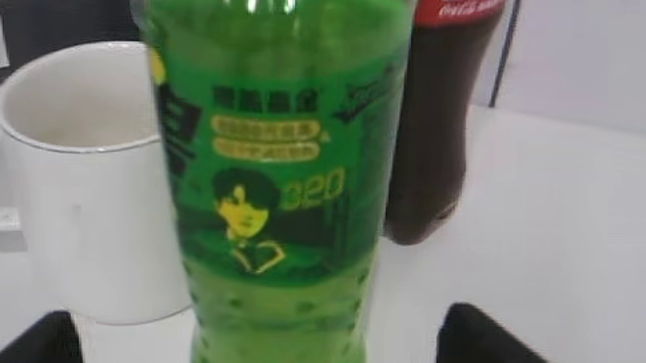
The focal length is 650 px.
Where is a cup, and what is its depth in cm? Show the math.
Pixel: (72, 122)
Opposite edges: (31, 62), (74, 311)
Apparent size = sqrt((74 - 31)^2 + (311 - 62)^2) = 253 px
Physical size: about 10.0 cm
Depth = focal length * physical size / apparent size = 650 * 10.0 / 253 = 25.7 cm
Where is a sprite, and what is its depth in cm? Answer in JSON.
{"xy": [276, 28], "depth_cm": 12.6}
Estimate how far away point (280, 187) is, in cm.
14.7
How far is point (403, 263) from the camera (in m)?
0.283
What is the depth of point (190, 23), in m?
0.130
